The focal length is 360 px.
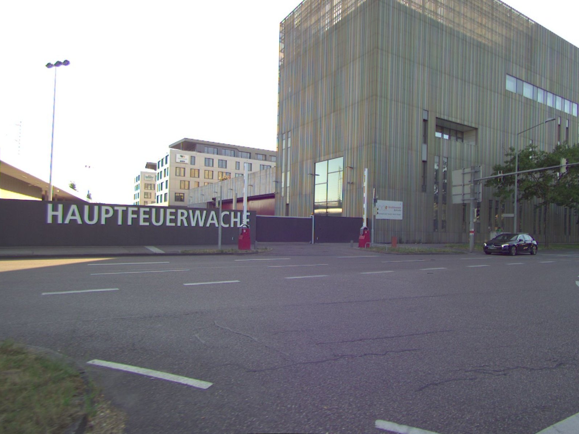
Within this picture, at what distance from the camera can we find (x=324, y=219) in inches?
1164

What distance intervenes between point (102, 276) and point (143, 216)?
12661 millimetres

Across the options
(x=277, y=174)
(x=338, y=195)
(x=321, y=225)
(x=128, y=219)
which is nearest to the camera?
(x=128, y=219)

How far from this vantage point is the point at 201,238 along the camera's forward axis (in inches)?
929

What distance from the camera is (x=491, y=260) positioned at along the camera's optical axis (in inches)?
658

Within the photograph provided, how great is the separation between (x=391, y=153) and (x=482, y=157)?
14506 millimetres

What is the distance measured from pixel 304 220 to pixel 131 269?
18542 millimetres

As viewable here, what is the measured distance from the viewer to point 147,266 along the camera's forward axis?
40.7 feet

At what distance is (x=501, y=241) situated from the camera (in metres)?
24.4

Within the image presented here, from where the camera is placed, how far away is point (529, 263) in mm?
15389

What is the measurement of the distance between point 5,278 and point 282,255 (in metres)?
11.5

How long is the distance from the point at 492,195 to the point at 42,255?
43.5m

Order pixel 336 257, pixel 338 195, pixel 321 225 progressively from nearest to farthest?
pixel 336 257 < pixel 321 225 < pixel 338 195

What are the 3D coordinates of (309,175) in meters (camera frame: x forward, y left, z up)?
(39.77, -2.29, 4.44)

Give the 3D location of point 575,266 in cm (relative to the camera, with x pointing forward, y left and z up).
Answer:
(1480, -1165, -193)

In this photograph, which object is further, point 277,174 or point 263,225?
point 277,174

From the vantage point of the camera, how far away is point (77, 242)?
781 inches

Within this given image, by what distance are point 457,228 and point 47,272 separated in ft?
124

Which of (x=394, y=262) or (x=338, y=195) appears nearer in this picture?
(x=394, y=262)

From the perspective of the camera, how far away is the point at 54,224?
19260 mm

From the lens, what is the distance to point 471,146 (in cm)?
3966

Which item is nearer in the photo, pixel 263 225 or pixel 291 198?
pixel 263 225

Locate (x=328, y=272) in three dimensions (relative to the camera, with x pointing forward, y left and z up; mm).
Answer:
(11409, -1242, -1698)
